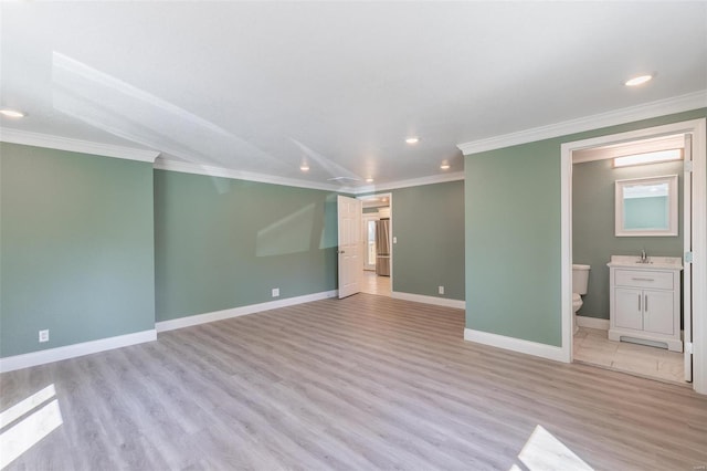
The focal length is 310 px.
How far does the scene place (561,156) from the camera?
3166 mm

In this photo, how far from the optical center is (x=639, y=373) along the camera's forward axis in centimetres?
287

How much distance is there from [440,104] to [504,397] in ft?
8.19

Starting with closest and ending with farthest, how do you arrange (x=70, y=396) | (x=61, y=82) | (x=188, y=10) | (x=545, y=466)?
1. (x=188, y=10)
2. (x=545, y=466)
3. (x=61, y=82)
4. (x=70, y=396)

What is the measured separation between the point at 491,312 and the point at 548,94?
2.39 metres

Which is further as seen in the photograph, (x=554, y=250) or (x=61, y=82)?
(x=554, y=250)

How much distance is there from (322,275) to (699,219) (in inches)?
212

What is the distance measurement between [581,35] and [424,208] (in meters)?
4.30

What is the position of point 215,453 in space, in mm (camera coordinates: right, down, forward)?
(-856, 1357, 1898)

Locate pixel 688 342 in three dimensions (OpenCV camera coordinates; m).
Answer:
(2.89, 0.92, 2.63)

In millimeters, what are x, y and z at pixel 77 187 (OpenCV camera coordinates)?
(-3174, -553, 3514)

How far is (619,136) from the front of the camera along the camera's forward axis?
2867mm

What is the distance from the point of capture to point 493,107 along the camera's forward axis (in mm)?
2703

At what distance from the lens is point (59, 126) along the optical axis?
3.03 m

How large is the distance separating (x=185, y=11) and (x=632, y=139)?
3.66m

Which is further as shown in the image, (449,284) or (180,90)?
(449,284)

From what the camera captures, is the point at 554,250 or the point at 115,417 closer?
the point at 115,417

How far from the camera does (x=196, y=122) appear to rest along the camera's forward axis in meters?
2.93

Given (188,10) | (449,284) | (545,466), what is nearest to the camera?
(188,10)

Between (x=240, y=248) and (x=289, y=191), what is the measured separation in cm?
146

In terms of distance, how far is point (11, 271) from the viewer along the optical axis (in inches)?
124

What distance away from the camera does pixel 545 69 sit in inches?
81.7

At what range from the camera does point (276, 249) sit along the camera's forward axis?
5.68 metres
